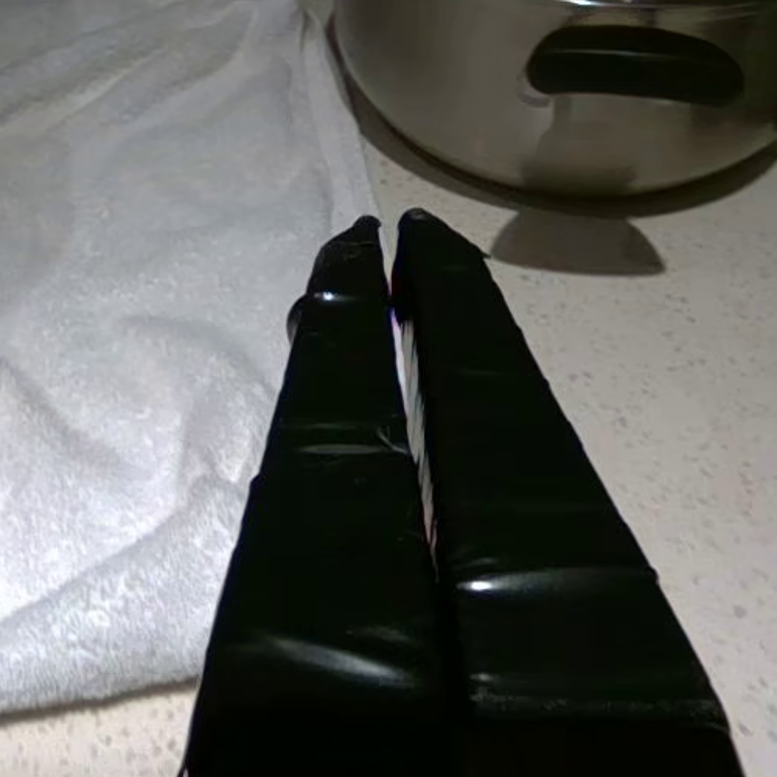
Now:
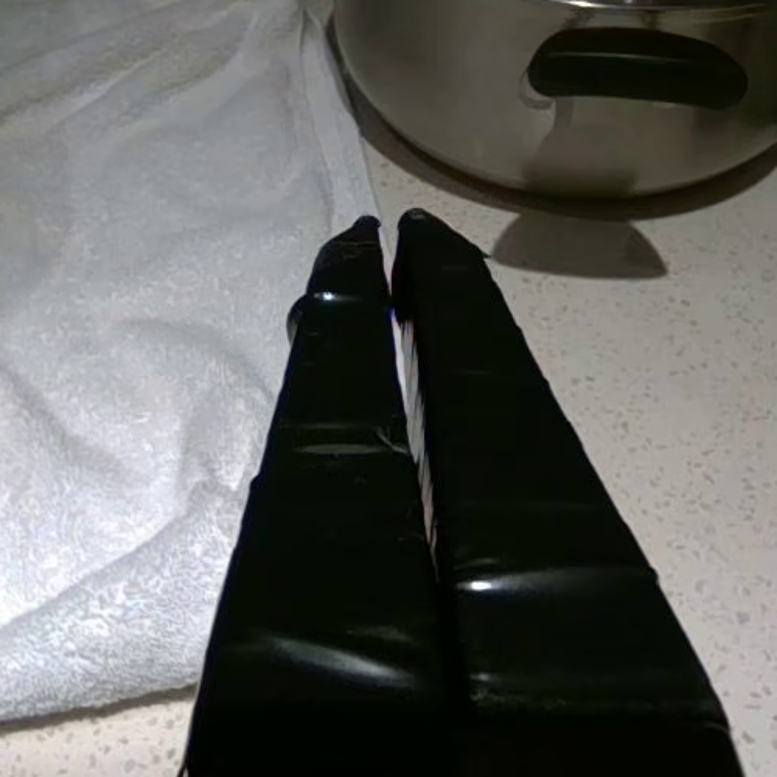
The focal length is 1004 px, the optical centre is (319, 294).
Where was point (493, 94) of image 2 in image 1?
[491, 91]
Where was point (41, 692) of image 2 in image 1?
[43, 682]
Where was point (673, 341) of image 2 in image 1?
[671, 337]
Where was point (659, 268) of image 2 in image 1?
[657, 265]
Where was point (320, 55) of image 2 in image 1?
[320, 53]
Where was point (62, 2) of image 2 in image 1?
[64, 1]
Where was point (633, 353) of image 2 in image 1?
[631, 349]
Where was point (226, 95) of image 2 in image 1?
[226, 94]
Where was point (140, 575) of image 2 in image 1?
[142, 568]
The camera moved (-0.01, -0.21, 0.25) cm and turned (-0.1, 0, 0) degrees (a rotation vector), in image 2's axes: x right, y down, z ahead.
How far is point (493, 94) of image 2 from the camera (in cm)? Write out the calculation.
Same point in image 1: (491, 91)
Lens distortion: small
With the camera's turn undone = (491, 91) rotated by (0.1, 0, 0) degrees = (491, 89)
Shift in y = 89 − 94 = -5 px, too small to triangulate
Depth ≈ 43.0 cm
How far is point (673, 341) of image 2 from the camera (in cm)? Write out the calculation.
Same point in image 1: (671, 337)
Lens distortion: small
With the camera's turn undone = (671, 337) rotated by (0.1, 0, 0) degrees = (671, 335)
Shift in y = 335 − 341 = -6 px, too small to triangulate
Depth ≈ 42.5 cm
